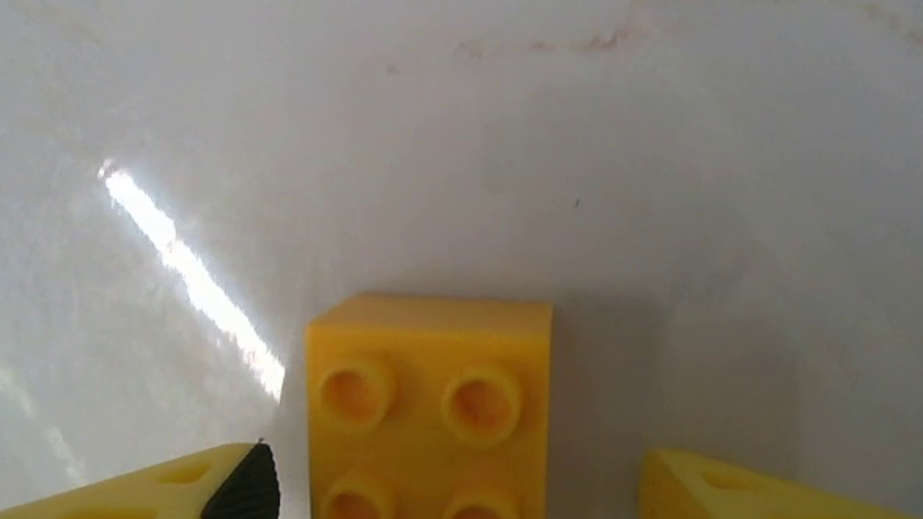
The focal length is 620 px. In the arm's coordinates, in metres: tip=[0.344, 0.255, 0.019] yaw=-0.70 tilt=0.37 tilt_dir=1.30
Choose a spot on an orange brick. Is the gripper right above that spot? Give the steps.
Orange brick: pixel (426, 442)
Spot straight below the gripper: (455, 474)
Error right in the picture ≈ -0.002 m
Error up in the picture ≈ 0.012 m
Picture right, in the arm's axes = (cos(yaw), sin(yaw)) = (cos(-0.70), sin(-0.70)) = (0.765, -0.644)
Picture up, in the arm's axes = (-sin(yaw), cos(yaw)) = (0.644, 0.765)
Move = error right × picture right + error up × picture up = -0.002 × (0.765, -0.644) + 0.012 × (0.644, 0.765) = (0.006, 0.010) m
Goal = tip + move = (0.344, 0.255) + (0.006, 0.010) = (0.350, 0.265) m
Length of the move = √(0.006² + 0.010²) = 0.012 m
Lined up (within 0.02 m)? 0.012 < 0.02, so yes
